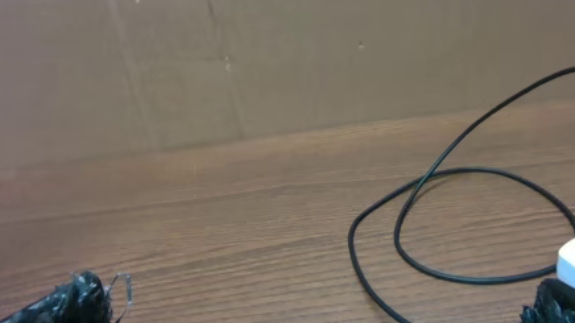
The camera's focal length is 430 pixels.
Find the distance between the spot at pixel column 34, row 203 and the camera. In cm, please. 62.3 centimeters
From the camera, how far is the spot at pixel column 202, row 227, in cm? 47.7 centimeters
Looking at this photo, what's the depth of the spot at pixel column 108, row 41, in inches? 24.7 inches
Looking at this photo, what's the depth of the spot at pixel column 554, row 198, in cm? 38.3 centimeters
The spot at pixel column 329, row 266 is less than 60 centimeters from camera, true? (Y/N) Y
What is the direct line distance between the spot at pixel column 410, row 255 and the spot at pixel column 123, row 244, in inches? 12.1 inches
